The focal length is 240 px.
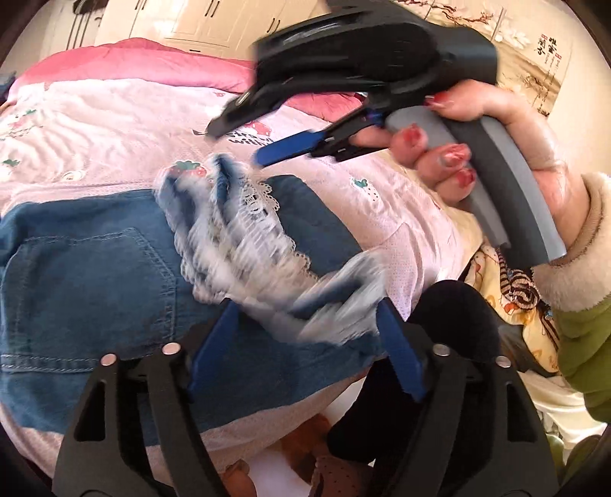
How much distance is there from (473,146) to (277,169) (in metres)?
0.330

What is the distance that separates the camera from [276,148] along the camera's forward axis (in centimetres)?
19.5

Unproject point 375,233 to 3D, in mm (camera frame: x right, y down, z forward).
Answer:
(110, -17, 358)

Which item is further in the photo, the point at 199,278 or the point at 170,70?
the point at 170,70

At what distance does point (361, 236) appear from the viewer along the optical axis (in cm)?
33.0

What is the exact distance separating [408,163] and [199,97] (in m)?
0.655

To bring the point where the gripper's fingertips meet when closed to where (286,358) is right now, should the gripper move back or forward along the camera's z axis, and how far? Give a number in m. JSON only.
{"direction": "forward", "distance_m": 0.022}

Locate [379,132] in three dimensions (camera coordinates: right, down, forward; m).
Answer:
(0.043, -0.065, 0.122)

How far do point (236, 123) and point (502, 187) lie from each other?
0.166m

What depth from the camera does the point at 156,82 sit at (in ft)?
1.611

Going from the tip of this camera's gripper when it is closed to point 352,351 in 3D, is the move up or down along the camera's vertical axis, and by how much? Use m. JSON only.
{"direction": "down", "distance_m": 0.056}

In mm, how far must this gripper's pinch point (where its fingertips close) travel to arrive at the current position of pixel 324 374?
72

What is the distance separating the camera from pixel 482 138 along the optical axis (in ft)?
0.302

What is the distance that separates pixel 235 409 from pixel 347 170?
19.38 inches

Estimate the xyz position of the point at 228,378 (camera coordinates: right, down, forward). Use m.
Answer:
(-0.048, 0.085, 0.125)

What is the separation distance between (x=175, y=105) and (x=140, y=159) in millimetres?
282

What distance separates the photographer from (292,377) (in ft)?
0.482

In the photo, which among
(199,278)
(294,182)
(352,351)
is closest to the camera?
(199,278)

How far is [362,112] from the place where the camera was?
12.2 centimetres

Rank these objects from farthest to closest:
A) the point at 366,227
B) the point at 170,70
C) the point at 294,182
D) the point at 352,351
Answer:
the point at 170,70 > the point at 366,227 > the point at 294,182 > the point at 352,351

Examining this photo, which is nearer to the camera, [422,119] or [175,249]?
[422,119]

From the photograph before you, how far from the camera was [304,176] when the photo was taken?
0.398 metres

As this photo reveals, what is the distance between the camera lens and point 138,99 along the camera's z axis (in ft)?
1.279

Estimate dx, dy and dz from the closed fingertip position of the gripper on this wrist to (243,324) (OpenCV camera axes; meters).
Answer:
(-0.043, 0.022, 0.023)

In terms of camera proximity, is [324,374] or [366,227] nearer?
[324,374]

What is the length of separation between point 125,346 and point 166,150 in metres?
0.303

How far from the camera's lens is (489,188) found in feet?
0.306
